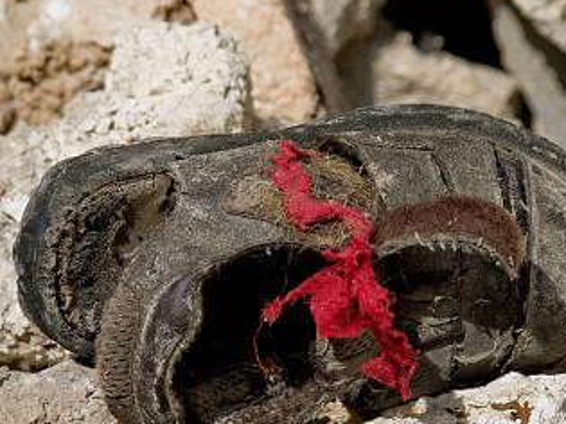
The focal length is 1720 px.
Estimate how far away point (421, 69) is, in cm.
70.4
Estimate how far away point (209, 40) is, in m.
0.59
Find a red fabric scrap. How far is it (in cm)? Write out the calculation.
Pixel: (342, 279)
Endpoints: (279, 144), (403, 397)
Size in pixels = √((403 − 279)² + (397 − 144)²) = 282 px
Actual size ≈ 8.2 cm
Depth = focal length × actual size / size in pixels = 1720 × 8.2 / 282 = 50.0 cm
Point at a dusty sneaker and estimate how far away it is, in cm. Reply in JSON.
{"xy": [318, 268], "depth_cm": 52.3}
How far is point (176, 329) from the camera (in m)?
0.48
